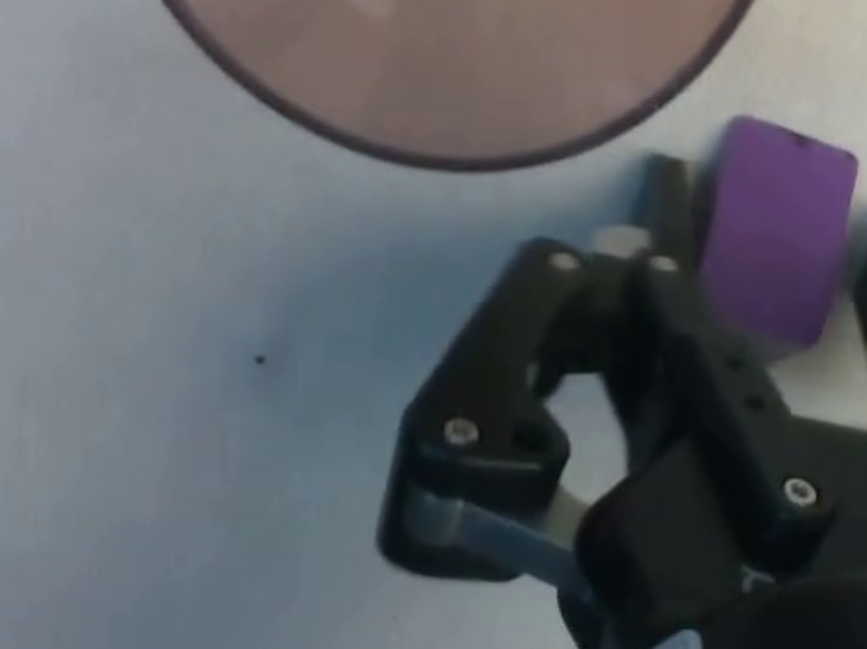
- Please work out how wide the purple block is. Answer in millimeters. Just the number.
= 28
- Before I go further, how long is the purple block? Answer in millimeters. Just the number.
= 42
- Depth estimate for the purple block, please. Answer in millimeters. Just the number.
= 233
